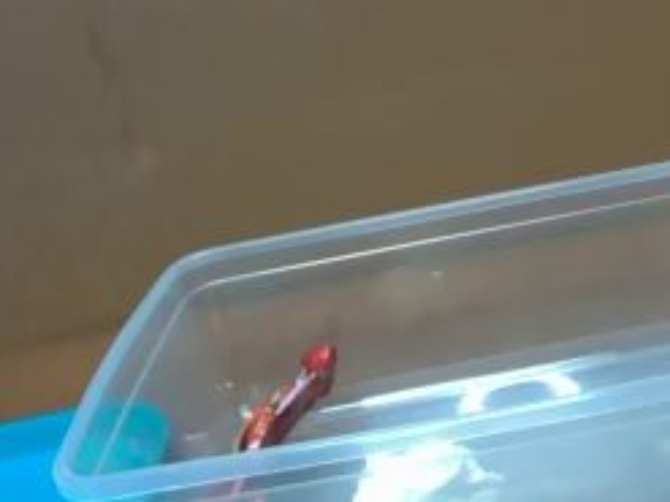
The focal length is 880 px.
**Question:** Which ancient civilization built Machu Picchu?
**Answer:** The Inca

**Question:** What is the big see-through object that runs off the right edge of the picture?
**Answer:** A clear plastic container

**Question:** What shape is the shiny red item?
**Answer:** It is long and narrow with a rounded tip.

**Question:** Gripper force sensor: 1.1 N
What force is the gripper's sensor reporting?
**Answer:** 1.1 N

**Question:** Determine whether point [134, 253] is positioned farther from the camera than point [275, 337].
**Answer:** Yes

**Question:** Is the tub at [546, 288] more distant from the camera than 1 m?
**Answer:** No

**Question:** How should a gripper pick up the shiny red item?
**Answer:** Gently, across its narrow middle

